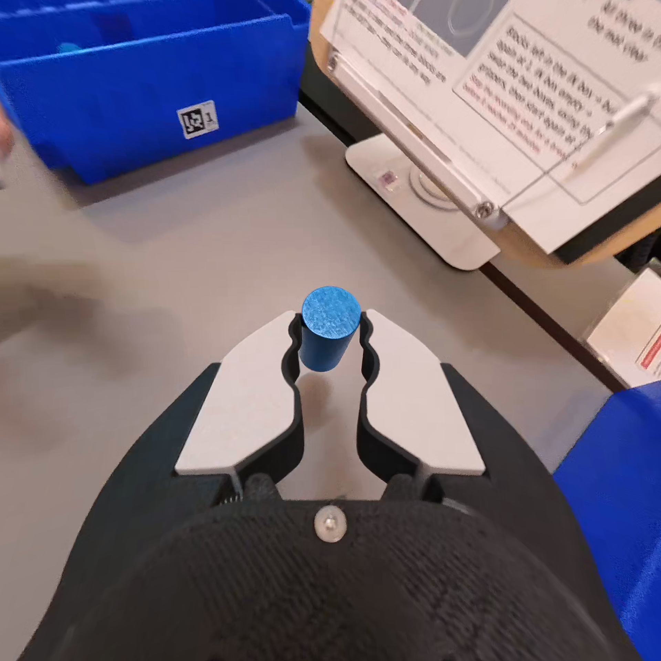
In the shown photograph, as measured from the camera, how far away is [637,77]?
155mm

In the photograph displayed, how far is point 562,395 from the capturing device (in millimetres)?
269

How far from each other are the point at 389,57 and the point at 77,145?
0.919 ft

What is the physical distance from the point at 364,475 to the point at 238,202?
0.30 m

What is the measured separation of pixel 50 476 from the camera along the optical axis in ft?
0.61

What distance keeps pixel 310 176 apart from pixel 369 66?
12.2 cm

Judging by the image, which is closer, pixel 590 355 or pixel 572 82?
pixel 572 82

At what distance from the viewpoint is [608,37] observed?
157 millimetres

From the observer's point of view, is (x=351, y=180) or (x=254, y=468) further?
(x=351, y=180)

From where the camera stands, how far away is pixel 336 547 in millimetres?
47

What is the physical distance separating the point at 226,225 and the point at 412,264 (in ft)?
0.67

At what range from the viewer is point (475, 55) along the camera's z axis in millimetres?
195

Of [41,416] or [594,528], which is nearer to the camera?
[594,528]

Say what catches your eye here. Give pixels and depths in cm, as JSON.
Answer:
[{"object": "grey table", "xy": [179, 250], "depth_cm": 26.8}, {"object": "tilted sign stand", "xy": [500, 107], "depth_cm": 19.2}, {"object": "blue cylinder", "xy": [323, 350], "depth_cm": 15.0}]

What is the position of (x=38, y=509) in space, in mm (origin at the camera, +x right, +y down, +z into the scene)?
(-187, 115, 178)

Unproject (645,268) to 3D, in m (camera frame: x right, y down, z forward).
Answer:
(0.403, -0.080, 0.355)

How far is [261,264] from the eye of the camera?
0.907 feet

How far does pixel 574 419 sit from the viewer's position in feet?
0.85
